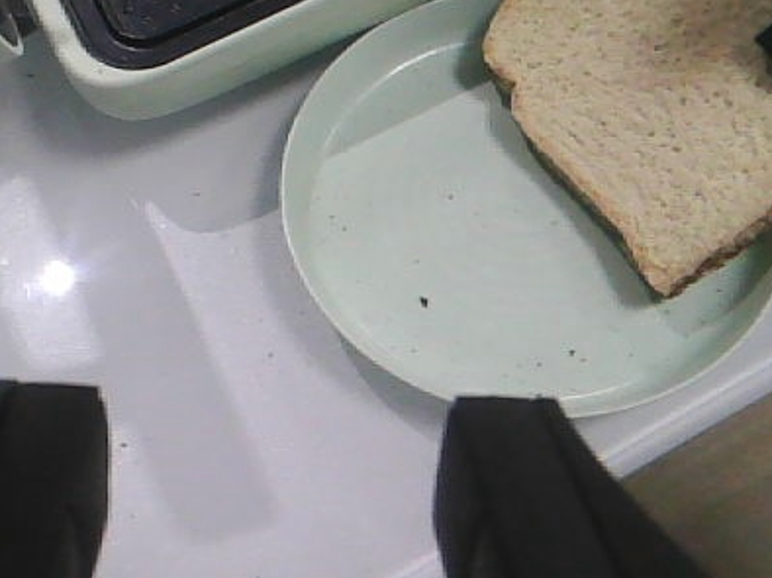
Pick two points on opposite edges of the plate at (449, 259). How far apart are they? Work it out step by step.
Actual span ≈ 18.0 cm
Edge pixels: (323, 76), (682, 383)
Apparent span = √((682 − 323)² + (383 − 76)²) = 472 px
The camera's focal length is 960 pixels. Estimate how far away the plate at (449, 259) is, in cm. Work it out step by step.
Depth = focal length × actual span ÷ apparent span = 960 × 18.0 ÷ 472 = 36.6 cm
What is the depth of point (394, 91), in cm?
41.3
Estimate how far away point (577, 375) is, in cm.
35.1
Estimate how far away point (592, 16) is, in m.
0.397
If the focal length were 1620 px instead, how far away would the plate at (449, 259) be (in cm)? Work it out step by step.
Depth = focal length × actual span ÷ apparent span = 1620 × 18.0 ÷ 472 = 61.8 cm
